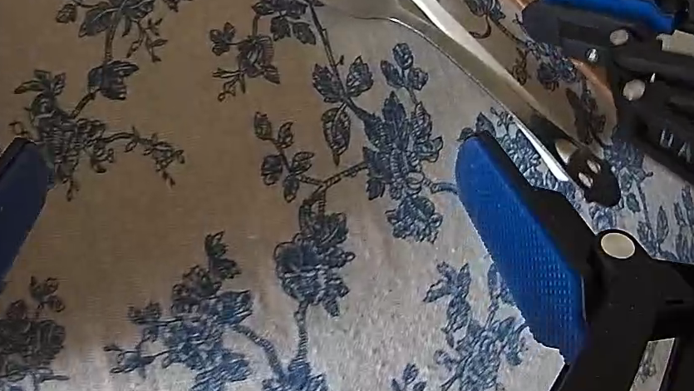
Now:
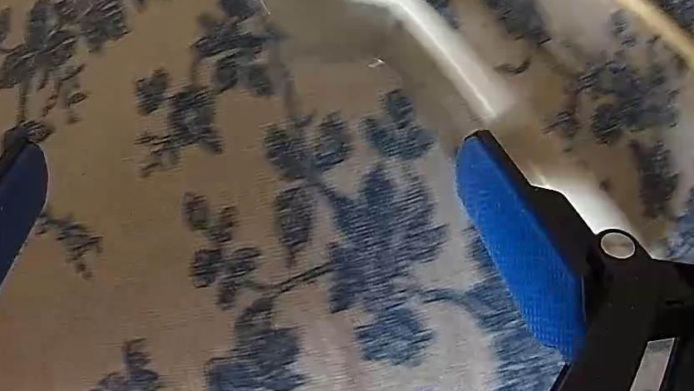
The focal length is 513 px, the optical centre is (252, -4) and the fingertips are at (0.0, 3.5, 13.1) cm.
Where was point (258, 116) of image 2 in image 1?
[306, 57]
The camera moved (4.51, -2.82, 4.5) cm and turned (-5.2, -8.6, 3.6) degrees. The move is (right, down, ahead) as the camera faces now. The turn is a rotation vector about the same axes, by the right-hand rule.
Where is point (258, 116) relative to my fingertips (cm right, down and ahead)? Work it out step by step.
Same point in image 1: (306, 57)
Lens distortion: small
With the camera's turn undone = (306, 57) rotated by (5.2, 8.6, -3.6) degrees = (387, 5)
Disparity in x = 387 - 258 = 129 px
Pixels from centre = 387 - 252 = 135 px
Depth = (focal length * move right - pixels from centre * move ahead) / disparity = (513 * 4.51 - 135 * 4.5) / 129 = (2313.63 - 607.5) / 129 = 1706.13 / 129 = 13.2 cm
Right of the camera = (x - centre x) * depth / focal length = (258 - 252) * 13.2 / 513 = 0.2 cm
Down from the camera = (y - centre y) * depth / focal length = (116 - (-4)) * 13.2 / 513 = 3.1 cm
Offset = (right, down, depth) - fingertips = (0.2, 3.1, 13.2) - (0.0, 3.5, 13.1) = (0.2, -0.4, 0.1) cm
Would the fingertips close on that exact spot? yes
